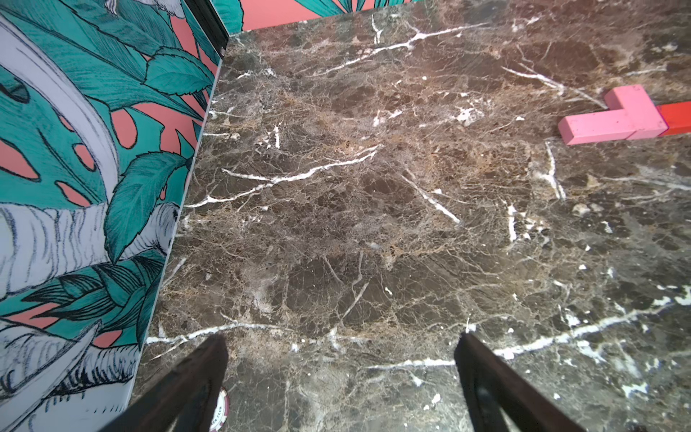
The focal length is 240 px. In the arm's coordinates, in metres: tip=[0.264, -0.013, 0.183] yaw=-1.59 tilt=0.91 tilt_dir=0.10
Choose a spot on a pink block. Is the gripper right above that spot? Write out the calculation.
Pink block: pixel (610, 125)
Going straight down, the gripper lands at: (365, 334)
Error right in the picture ≈ 0.284 m
Error up in the picture ≈ 0.198 m
Picture right, in the arm's axes = (cos(yaw), sin(yaw)) = (cos(-1.59), sin(-1.59)) = (-0.019, -1.000)
Picture up, in the arm's axes = (-sin(yaw), cos(yaw)) = (1.000, -0.019)
Move = error right * picture right + error up * picture up = 0.284 * (-0.019, -1.000) + 0.198 * (1.000, -0.019) = (0.193, -0.288) m
Goal = tip + move = (0.264, -0.013) + (0.193, -0.288) = (0.457, -0.301) m
Length of the move = sqrt(0.193^2 + (-0.288)^2) = 0.347 m
Lined up (within 0.02 m)? 0.347 >= 0.02, so no
